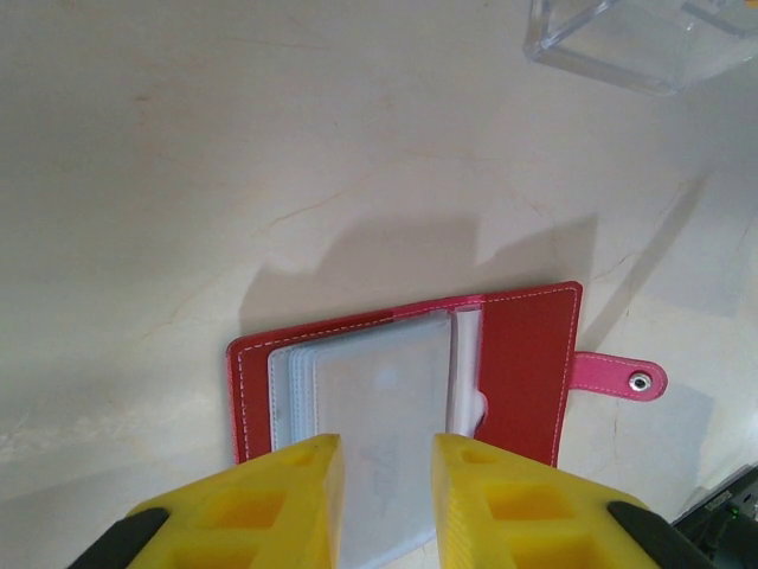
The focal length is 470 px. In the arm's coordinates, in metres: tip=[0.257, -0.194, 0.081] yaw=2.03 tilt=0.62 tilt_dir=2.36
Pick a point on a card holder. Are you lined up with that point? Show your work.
Card holder: pixel (521, 356)
Spot straight below the gripper: (276, 359)
Error right in the image ≈ 0.111 m
Error up in the image ≈ -0.026 m
Image right, in the arm's axes = (cos(yaw), sin(yaw)) = (cos(2.03), sin(2.03)) = (-0.443, 0.896)
Image up, in the arm's axes = (-sin(yaw), cos(yaw)) = (-0.896, -0.443)
Move = error right × image right + error up × image up = 0.111 × (-0.443, 0.896) + (-0.026) × (-0.896, -0.443) = (-0.026, 0.111) m
Goal = tip + move = (0.257, -0.194) + (-0.026, 0.111) = (0.231, -0.083) m
Distance to move = √((-0.026)² + 0.111²) = 0.114 m
Lined up (within 0.02 m)? 0.114 ≥ 0.02, so no
